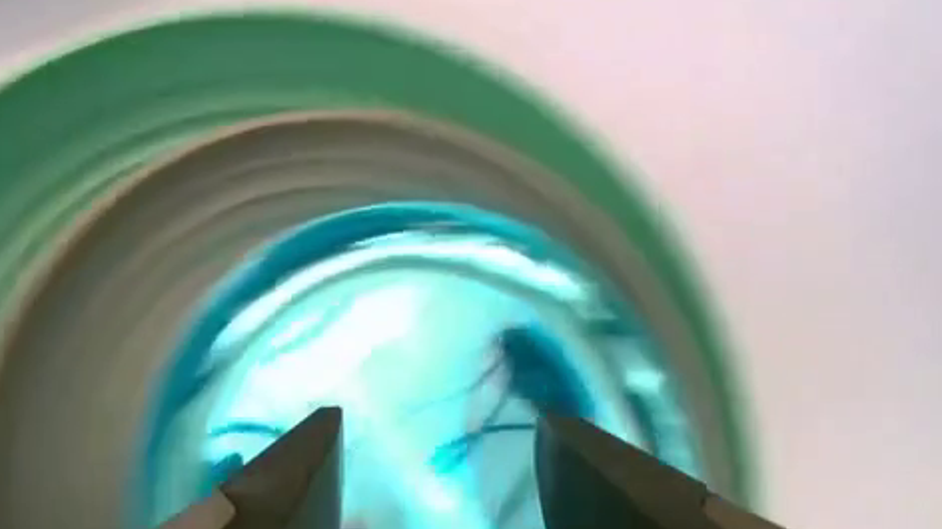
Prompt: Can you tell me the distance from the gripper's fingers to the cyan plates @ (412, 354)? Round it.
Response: approx. 7 centimeters

